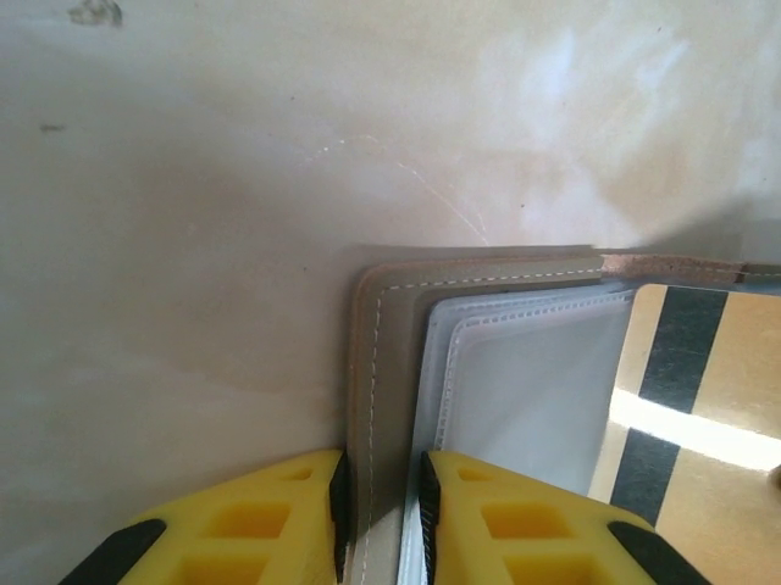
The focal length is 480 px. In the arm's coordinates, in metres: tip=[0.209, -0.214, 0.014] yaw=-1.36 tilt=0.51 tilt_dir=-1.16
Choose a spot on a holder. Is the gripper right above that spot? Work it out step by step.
Holder: at (366, 365)
Spot straight below the gripper: (386, 471)
Error right in the picture ≈ -0.005 m
Error up in the picture ≈ 0.026 m
Picture right, in the arm's axes = (cos(yaw), sin(yaw)) = (cos(-1.36), sin(-1.36)) = (0.209, -0.978)
Picture up, in the arm's axes = (-sin(yaw), cos(yaw)) = (0.978, 0.209)
Move = error right × picture right + error up × picture up = -0.005 × (0.209, -0.978) + 0.026 × (0.978, 0.209) = (0.024, 0.010) m
New position = tip + move = (0.209, -0.214) + (0.024, 0.010) = (0.233, -0.204) m
Distance to move = √(0.024² + 0.010²) = 0.026 m
Lined up (within 0.02 m)? 0.026 ≥ 0.02, so no
